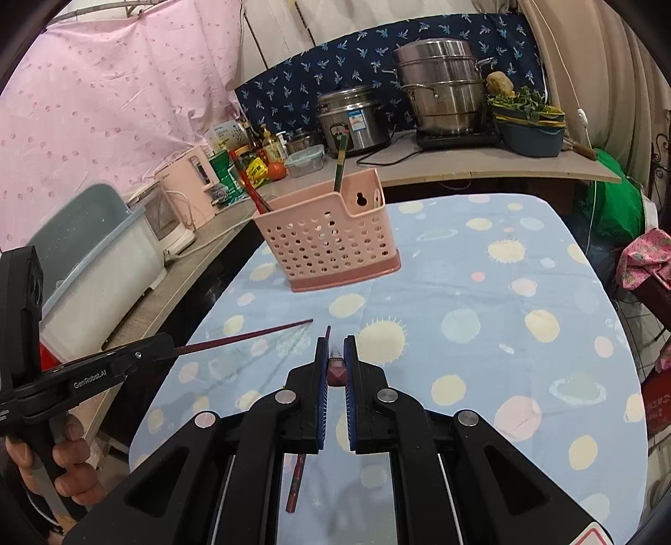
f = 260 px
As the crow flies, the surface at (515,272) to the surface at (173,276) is 25.8 inches.
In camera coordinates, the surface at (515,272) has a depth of 11.5 inches.
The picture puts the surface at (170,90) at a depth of 27.0 inches.
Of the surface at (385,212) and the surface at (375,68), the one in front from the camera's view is the surface at (385,212).
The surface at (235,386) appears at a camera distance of 12.3 inches.
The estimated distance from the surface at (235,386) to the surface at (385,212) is 12.3 inches.
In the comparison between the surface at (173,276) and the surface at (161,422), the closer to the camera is the surface at (161,422).
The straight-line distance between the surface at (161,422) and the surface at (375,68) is 51.2 inches.
